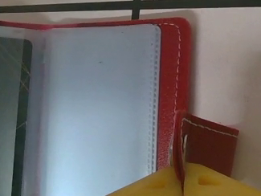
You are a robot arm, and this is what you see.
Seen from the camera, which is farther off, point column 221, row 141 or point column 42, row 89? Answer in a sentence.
It's point column 42, row 89.
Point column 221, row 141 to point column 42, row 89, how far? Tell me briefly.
Estimated: 8.7 centimeters.
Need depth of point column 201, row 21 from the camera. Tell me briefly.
Around 11.6 centimeters.
